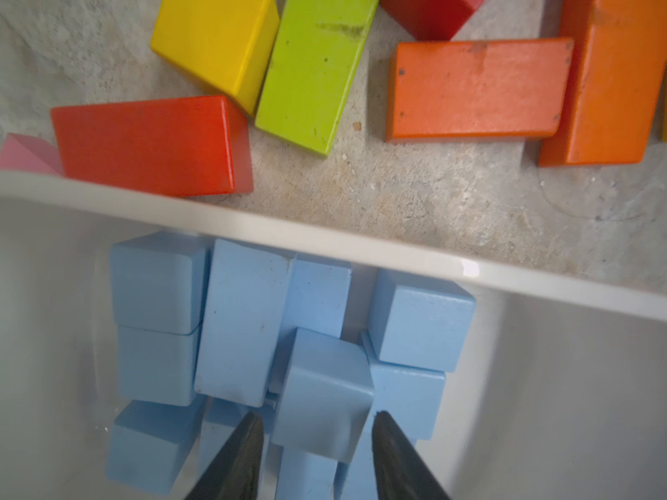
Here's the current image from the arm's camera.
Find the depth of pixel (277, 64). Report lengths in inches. 4.1in
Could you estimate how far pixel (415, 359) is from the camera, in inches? 4.4in
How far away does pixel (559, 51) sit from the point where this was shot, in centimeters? 10.2cm
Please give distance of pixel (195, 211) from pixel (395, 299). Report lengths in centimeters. 7.4cm
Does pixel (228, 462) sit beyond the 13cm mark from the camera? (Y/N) N
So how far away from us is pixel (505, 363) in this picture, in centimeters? 13.9cm
